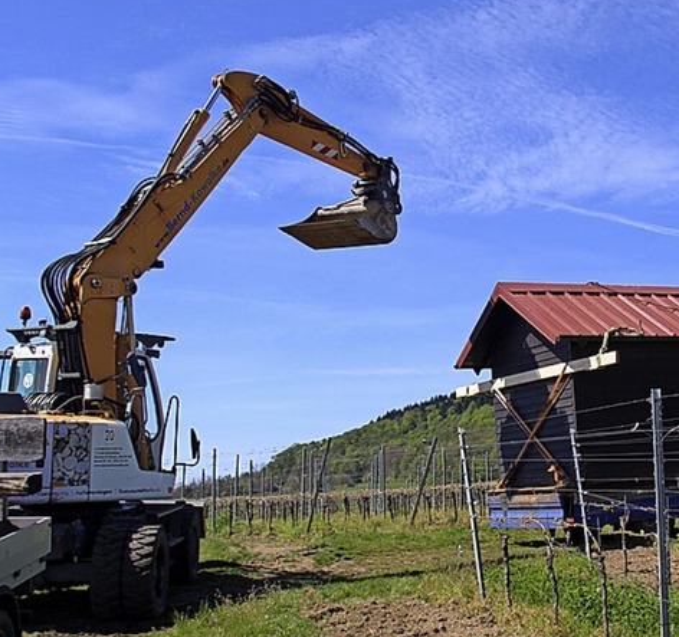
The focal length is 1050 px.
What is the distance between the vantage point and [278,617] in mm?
11538

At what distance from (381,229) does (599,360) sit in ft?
13.1

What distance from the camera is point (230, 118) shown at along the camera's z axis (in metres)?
16.3

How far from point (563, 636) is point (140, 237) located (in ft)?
27.8

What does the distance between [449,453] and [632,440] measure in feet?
96.3

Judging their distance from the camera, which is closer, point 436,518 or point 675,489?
point 675,489

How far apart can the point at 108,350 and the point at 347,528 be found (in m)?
12.6

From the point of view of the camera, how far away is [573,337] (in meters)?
16.6

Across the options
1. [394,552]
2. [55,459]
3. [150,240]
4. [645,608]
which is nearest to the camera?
[645,608]

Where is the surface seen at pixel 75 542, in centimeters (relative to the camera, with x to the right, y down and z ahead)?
(-315, 268, 1271)

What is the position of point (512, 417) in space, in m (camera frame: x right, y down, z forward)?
(3.18, 1.82, 19.22)

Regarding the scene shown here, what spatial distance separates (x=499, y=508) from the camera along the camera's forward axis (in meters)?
18.5

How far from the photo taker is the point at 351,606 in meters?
12.2

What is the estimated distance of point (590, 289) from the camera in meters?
19.0

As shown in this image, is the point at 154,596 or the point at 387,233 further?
the point at 387,233

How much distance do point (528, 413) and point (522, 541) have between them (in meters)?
2.49

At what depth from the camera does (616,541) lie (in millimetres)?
18293

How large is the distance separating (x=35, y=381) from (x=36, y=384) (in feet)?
0.17

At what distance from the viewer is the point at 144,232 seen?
14873 mm

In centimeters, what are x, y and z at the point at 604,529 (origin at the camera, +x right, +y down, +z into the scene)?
(446, 355, 1759)

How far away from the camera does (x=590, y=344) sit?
56.3ft

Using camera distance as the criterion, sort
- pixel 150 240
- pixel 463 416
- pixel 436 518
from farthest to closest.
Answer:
pixel 463 416 > pixel 436 518 > pixel 150 240
